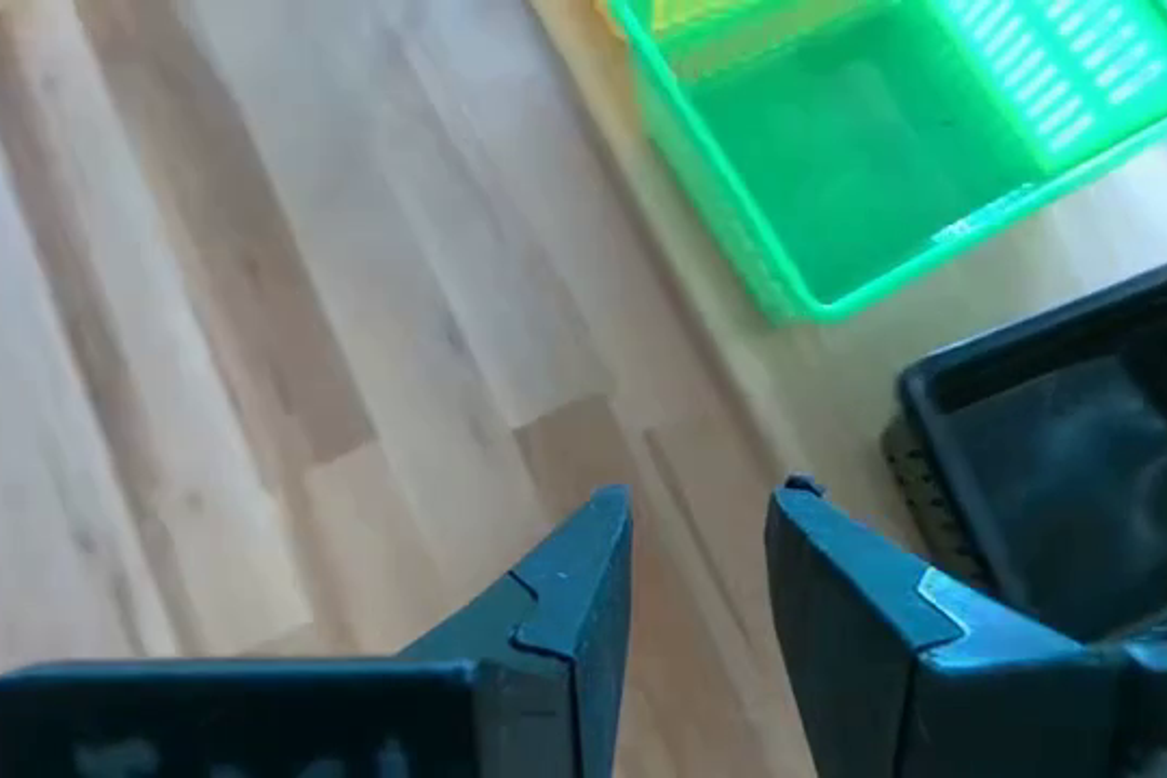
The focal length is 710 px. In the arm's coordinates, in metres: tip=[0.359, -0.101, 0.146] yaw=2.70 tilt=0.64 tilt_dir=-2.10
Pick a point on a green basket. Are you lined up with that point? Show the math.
Green basket: at (872, 126)
Spot straight below the gripper: (641, 556)
Offset right in the picture ~ 0.081 m
Offset up in the picture ~ 0.152 m
Picture right, in the arm's axes = (cos(yaw), sin(yaw)) = (cos(2.70), sin(2.70)) = (-0.904, 0.427)
Picture up, in the arm's axes = (-sin(yaw), cos(yaw)) = (-0.427, -0.904)
Move = offset right * picture right + offset up * picture up = 0.081 * (-0.904, 0.427) + 0.152 * (-0.427, -0.904) = (-0.138, -0.103) m
Goal = tip + move = (0.359, -0.101) + (-0.138, -0.103) = (0.221, -0.204) m
Length of the move = sqrt((-0.138)**2 + (-0.103)**2) = 0.172 m
Lined up (within 0.02 m)? 0.172 >= 0.02, so no
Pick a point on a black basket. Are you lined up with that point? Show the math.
Black basket: at (1103, 435)
Spot straight below the gripper: (641, 556)
Offset right in the picture ~ 0.161 m
Offset up in the picture ~ 0.041 m
Picture right, in the arm's axes = (cos(yaw), sin(yaw)) = (cos(2.70), sin(2.70)) = (-0.904, 0.427)
Picture up, in the arm's axes = (-sin(yaw), cos(yaw)) = (-0.427, -0.904)
Move = offset right * picture right + offset up * picture up = 0.161 * (-0.904, 0.427) + 0.041 * (-0.427, -0.904) = (-0.163, 0.032) m
Goal = tip + move = (0.359, -0.101) + (-0.163, 0.032) = (0.196, -0.069) m
Length of the move = sqrt((-0.163)**2 + 0.032**2) = 0.166 m
Lined up (within 0.02 m)? 0.166 >= 0.02, so no
